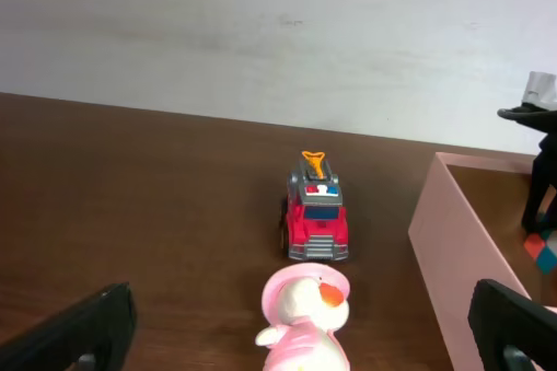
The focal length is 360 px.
- Which side of the photo, top or bottom, should a crop start from so that the pale toy disappears before the toy truck?
- bottom
- Which way should I slide the picture under the crop box to centre the multicolour cube located at (550, 245), right or left?
- left
- To move the view from the multicolour cube located at (550, 245) over to the toy truck, should the camera pan right or left?
- left
